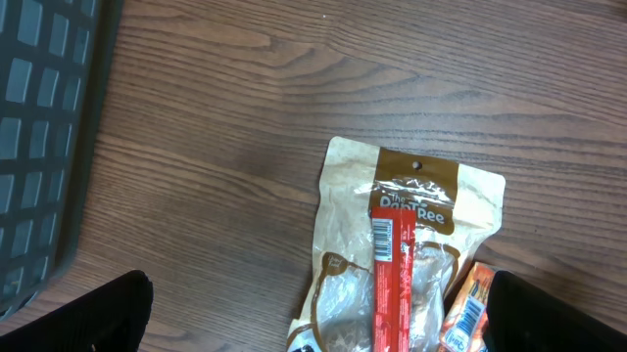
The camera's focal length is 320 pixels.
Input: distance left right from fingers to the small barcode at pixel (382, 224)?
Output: 5.4 cm right
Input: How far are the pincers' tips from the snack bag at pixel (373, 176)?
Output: Roughly 18.0 cm
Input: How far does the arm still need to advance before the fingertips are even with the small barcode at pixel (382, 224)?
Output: Roughly 13.6 cm
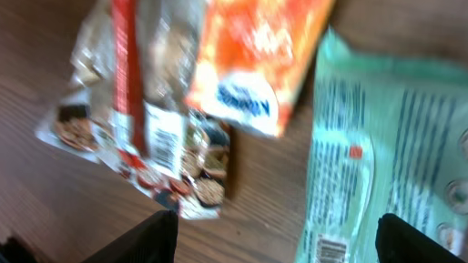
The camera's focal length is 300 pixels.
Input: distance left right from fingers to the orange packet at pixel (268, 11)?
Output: 0.5 cm left
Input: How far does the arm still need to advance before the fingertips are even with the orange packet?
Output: Roughly 6.6 cm
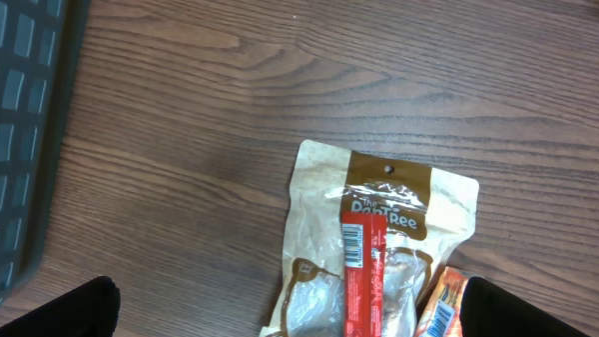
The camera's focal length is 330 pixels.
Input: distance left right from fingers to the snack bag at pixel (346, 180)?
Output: 5.1 cm right
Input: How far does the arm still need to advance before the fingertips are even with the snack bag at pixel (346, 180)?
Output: Roughly 16.8 cm
